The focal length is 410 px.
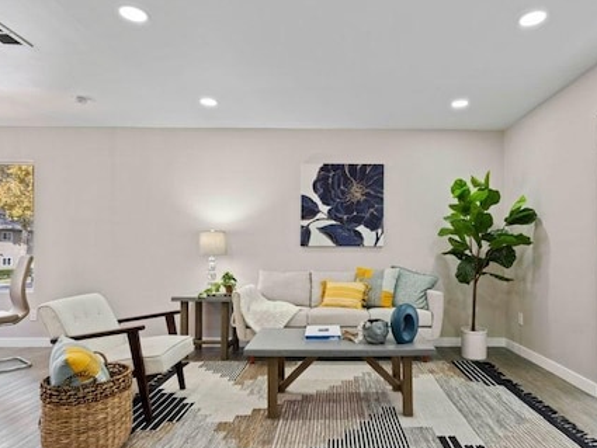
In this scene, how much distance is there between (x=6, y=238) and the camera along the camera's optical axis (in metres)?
5.28

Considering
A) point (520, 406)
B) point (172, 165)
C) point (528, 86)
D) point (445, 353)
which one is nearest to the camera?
point (520, 406)

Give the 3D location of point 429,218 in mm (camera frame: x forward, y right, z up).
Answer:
(4770, 1587, 61)

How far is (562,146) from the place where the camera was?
136 inches

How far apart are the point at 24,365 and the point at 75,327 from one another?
1.80 m

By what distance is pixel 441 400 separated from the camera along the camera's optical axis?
2840mm

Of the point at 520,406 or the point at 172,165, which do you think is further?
the point at 172,165

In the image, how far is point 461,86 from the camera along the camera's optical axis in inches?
140

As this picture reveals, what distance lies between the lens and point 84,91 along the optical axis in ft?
13.5

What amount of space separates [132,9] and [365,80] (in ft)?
5.83

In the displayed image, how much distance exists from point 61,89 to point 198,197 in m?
1.66

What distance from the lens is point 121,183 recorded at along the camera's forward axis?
5160mm

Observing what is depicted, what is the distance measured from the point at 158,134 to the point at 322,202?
2.12m

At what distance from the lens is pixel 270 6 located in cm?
257

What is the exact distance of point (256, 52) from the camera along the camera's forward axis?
3.16 metres

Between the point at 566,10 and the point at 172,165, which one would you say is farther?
the point at 172,165

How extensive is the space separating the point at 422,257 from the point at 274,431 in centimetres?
295

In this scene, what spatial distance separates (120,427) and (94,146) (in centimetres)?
380

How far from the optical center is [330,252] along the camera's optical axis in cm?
486

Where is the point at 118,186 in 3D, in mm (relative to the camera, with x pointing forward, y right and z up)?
(5161, -2088, 427)

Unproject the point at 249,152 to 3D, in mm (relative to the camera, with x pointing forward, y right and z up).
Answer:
(5058, -554, 840)

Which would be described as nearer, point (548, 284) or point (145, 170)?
point (548, 284)

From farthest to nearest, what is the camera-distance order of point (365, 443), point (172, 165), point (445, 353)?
point (172, 165)
point (445, 353)
point (365, 443)
